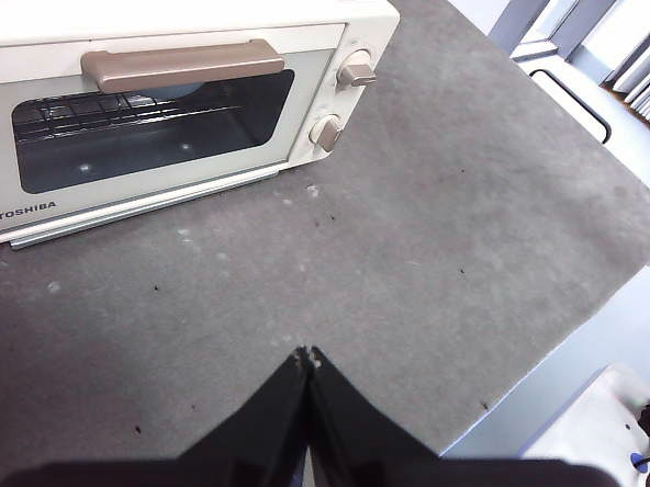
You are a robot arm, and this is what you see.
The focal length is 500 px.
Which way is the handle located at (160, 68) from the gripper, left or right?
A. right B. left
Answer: B.
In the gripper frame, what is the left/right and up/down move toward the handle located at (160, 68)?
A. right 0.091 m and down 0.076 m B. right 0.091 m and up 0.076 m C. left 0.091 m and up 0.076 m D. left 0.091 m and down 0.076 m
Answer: C.
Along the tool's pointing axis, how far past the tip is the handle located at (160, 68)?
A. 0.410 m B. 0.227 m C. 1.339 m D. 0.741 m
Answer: B.
